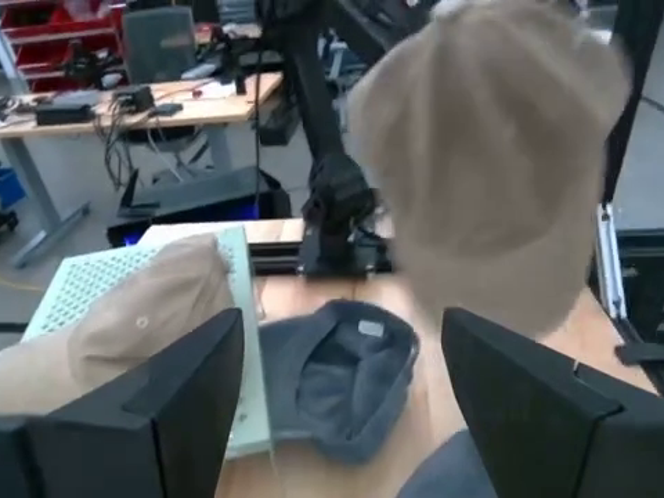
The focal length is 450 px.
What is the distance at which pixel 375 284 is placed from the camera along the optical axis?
69.5 centimetres

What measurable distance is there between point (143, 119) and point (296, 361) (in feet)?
5.414

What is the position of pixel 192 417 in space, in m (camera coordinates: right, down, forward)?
(-0.022, 0.027, 0.071)

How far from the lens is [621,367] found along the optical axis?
21.04 inches

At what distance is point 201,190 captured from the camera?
1450mm

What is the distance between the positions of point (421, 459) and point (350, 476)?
73 mm

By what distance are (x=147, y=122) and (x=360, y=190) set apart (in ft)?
4.916

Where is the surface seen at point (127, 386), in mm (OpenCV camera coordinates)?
(-31, 21, 66)

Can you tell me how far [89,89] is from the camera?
2.425 metres

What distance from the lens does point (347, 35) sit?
0.497m

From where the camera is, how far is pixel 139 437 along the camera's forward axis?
5.3 cm

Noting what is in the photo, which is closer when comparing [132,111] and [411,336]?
[411,336]

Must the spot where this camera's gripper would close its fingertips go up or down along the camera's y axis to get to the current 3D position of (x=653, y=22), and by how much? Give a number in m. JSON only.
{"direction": "up", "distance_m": 0.267}

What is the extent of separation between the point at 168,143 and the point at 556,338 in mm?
2018

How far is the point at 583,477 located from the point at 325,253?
25.99 inches

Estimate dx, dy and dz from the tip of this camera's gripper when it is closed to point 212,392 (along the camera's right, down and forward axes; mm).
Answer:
(-26, 6, -30)

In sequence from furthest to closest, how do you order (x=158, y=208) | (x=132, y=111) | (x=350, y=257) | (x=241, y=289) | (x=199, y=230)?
(x=132, y=111)
(x=158, y=208)
(x=199, y=230)
(x=350, y=257)
(x=241, y=289)

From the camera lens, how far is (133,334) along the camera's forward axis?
0.305 metres

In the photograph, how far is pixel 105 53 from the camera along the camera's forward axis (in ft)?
8.266

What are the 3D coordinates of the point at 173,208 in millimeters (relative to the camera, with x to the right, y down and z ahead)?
(-484, -124, 1338)

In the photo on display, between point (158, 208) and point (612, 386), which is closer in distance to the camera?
point (612, 386)

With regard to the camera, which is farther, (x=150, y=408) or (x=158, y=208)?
(x=158, y=208)

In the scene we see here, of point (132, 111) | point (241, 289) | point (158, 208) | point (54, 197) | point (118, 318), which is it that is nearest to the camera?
point (118, 318)

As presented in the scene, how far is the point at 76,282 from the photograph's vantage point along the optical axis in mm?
492

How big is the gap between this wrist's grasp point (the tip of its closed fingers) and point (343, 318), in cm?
46.9

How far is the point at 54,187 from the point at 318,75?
3.417 m

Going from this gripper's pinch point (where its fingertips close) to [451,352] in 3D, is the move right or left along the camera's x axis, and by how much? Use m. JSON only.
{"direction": "right", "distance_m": 0.023}
